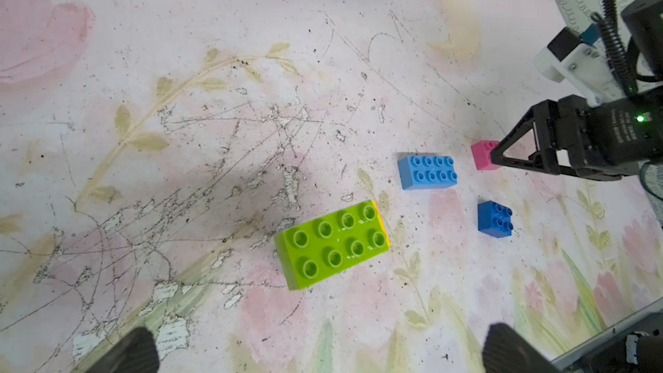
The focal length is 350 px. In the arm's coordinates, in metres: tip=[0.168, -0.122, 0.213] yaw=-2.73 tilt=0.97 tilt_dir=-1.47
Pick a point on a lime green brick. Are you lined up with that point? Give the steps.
Lime green brick: at (336, 241)
Spot straight below the gripper: (215, 331)
Gap right in the picture ≈ 0.049 m
Gap up in the picture ≈ 0.046 m
Picture right, in the arm's axes = (cos(yaw), sin(yaw)) = (cos(-2.73), sin(-2.73)) = (-0.916, -0.400)
Picture up, in the arm's axes = (-sin(yaw), cos(yaw)) = (0.400, -0.916)
Move = gap right × picture right + gap up × picture up = 0.049 × (-0.916, -0.400) + 0.046 × (0.400, -0.916) = (-0.026, -0.062) m
Goal = tip + move = (0.168, -0.122) + (-0.026, -0.062) = (0.142, -0.184) m
Distance to move = √((-0.026)² + (-0.062)²) = 0.067 m
Lined up (within 0.02 m)? 0.067 ≥ 0.02, so no
